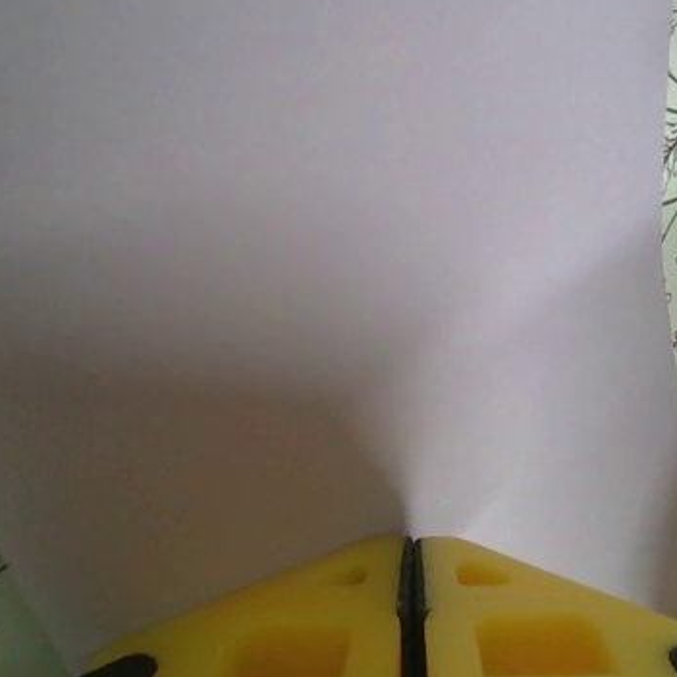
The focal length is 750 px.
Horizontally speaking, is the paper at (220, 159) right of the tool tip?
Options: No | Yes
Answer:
No
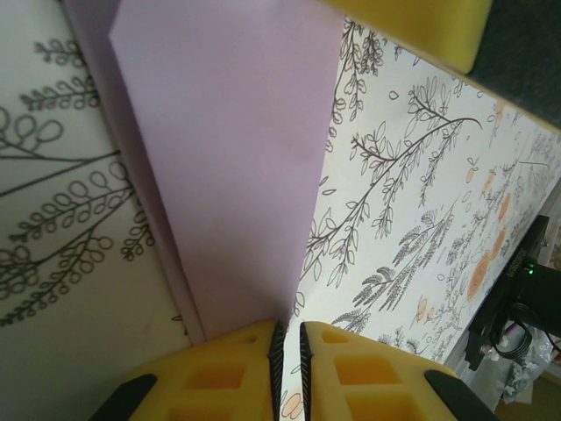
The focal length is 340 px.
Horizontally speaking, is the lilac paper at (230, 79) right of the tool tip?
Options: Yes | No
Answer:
No
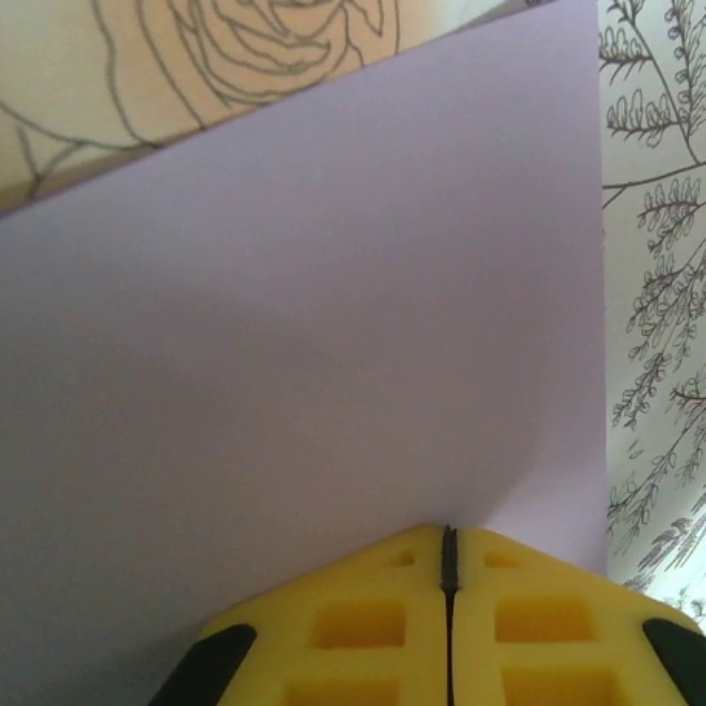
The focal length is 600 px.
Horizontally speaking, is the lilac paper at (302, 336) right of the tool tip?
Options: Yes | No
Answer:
No
